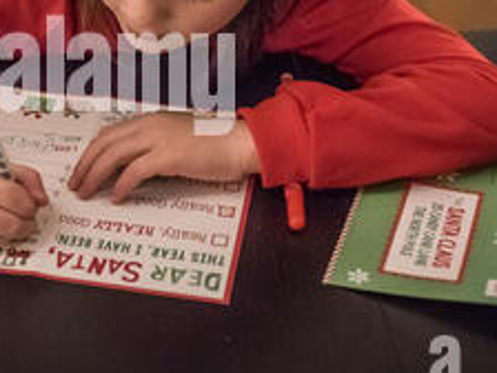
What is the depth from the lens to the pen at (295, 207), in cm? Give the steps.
Edge pixels: (293, 183), (298, 231)
Physical size across the view ≈ 3.9 cm
Size in pixels = sqrt((298 - 293)^2 + (231 - 183)^2) = 48 px
Focal length ≈ 1030 px
Depth = focal length * physical size / size in pixels = 1030 * 3.9 / 48 = 83.7 cm
